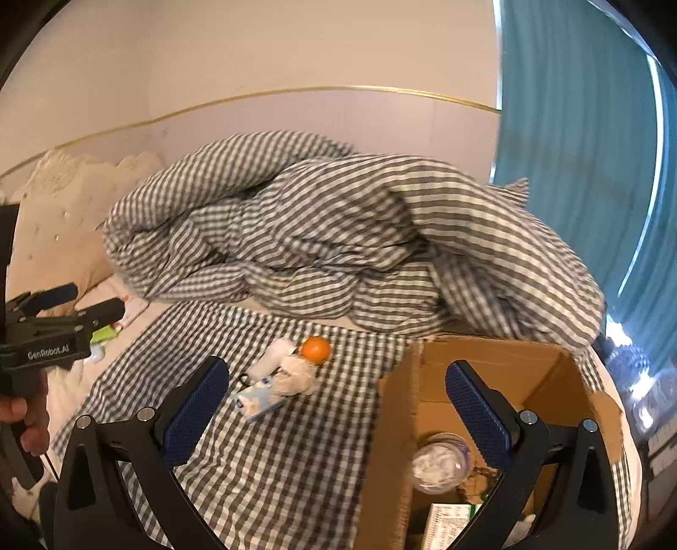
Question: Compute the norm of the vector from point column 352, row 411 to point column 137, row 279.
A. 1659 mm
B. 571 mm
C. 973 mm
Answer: B

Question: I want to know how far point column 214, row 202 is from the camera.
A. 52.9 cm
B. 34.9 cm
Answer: A

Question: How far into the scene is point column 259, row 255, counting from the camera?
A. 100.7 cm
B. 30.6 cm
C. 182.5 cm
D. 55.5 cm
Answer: D

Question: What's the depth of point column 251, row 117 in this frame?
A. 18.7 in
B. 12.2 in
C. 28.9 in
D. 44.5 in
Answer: D

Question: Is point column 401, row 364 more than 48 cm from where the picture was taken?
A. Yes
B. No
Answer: B

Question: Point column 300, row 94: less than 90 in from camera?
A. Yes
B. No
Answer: A

